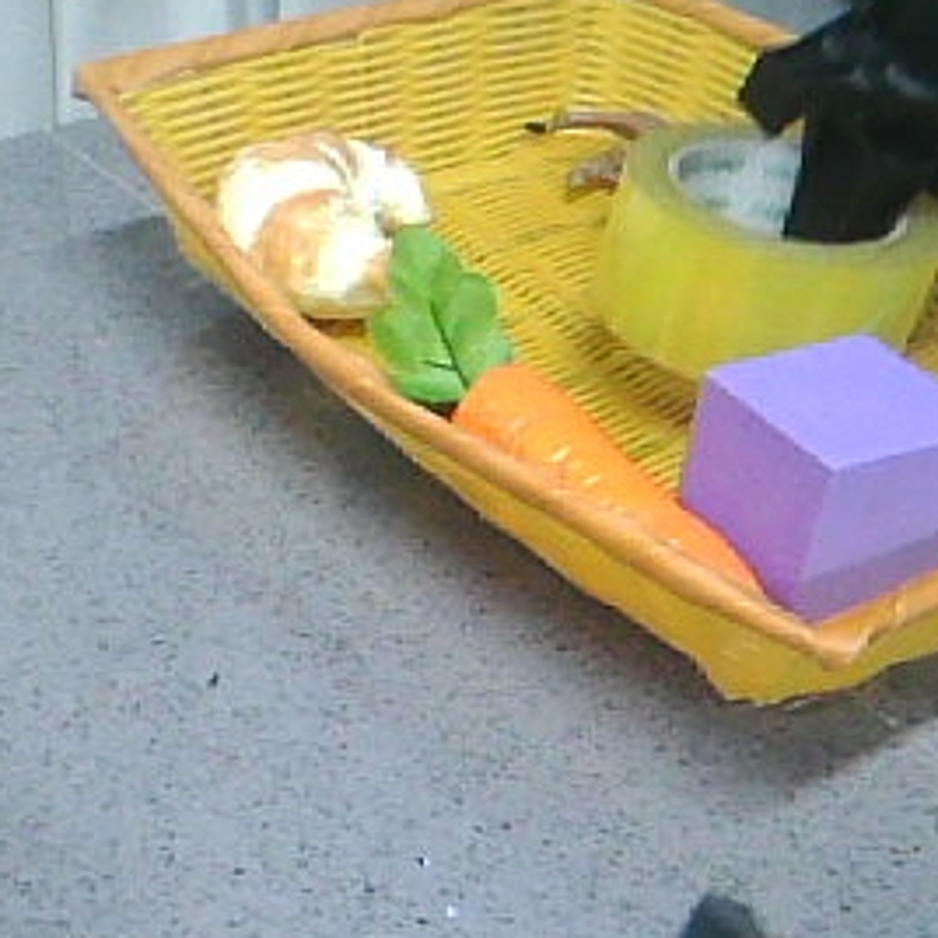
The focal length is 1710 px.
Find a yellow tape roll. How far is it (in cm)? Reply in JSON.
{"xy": [701, 281], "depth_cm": 55.4}
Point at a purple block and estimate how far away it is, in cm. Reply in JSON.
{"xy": [841, 460], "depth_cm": 46.6}
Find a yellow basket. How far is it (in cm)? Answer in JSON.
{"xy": [439, 75], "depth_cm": 72.3}
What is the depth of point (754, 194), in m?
0.608
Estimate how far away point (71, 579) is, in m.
0.540
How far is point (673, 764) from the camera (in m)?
0.477
